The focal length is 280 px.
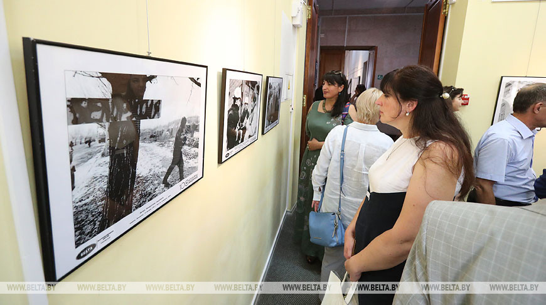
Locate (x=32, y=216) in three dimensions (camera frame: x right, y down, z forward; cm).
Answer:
(-45, 12, 53)

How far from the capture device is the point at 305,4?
3.93 meters

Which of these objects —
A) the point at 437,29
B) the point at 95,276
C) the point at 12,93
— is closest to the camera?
the point at 12,93

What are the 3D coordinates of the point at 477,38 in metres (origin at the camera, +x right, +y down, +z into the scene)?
(2.53, -1.40, 3.51)

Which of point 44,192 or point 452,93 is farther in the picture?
point 452,93

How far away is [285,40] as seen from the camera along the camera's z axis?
289 centimetres

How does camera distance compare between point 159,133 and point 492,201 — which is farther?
point 492,201

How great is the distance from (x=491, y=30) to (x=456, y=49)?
0.39 m

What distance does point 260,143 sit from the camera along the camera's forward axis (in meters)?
2.33

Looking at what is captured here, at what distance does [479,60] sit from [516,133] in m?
1.74

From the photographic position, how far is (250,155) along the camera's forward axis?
6.84 ft

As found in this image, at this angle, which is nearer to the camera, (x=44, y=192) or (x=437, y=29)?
(x=44, y=192)

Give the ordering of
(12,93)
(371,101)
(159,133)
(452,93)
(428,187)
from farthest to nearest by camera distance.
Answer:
(452,93) → (371,101) → (428,187) → (159,133) → (12,93)

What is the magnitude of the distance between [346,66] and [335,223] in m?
10.1

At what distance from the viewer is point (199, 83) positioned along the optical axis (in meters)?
1.07

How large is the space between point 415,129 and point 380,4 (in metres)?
6.91

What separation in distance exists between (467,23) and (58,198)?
14.4 feet

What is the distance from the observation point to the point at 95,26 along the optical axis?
0.64 m

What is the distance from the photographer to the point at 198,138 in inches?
43.5

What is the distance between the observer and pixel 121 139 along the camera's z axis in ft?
2.24

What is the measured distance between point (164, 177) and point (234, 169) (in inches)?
33.2

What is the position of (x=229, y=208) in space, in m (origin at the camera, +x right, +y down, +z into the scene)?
(-0.26, 0.34, 1.71)

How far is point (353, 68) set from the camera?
1218 cm
